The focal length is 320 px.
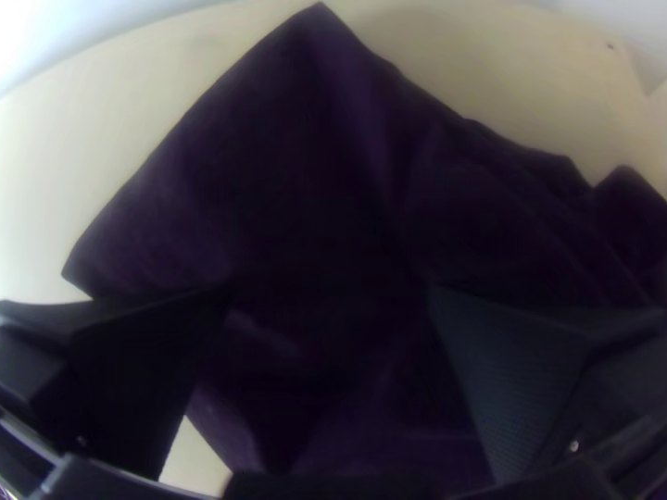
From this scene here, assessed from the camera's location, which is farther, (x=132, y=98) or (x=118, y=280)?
(x=132, y=98)

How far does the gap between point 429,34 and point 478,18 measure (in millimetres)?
39

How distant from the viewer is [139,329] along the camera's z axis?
5.9 cm

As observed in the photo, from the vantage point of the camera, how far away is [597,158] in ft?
0.41

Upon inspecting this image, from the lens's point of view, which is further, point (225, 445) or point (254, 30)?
point (254, 30)

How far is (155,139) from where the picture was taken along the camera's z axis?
0.527ft

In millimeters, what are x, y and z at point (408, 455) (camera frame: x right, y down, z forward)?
(34, 96, 122)

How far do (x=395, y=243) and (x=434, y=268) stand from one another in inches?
0.75

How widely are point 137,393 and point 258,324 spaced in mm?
75

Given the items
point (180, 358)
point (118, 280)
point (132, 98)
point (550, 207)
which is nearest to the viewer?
point (180, 358)

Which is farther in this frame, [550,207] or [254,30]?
[254,30]

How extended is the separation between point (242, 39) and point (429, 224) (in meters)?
0.15

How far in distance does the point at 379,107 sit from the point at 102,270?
17.0 cm

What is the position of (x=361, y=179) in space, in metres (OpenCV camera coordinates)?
(0.012, -0.030, 0.133)

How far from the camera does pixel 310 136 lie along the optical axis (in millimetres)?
135

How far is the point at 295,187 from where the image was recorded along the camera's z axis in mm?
135

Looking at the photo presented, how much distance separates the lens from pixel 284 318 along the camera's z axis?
0.13 meters

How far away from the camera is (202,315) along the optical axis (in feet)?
0.30

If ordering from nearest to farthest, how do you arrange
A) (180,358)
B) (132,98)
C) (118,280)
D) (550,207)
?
(180,358) → (550,207) → (118,280) → (132,98)

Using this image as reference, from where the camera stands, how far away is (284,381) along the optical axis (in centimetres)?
13.1

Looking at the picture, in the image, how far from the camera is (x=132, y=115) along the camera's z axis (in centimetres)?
16.5

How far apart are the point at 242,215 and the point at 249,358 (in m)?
0.06

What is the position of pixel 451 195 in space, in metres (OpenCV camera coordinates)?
(0.049, -0.022, 0.124)
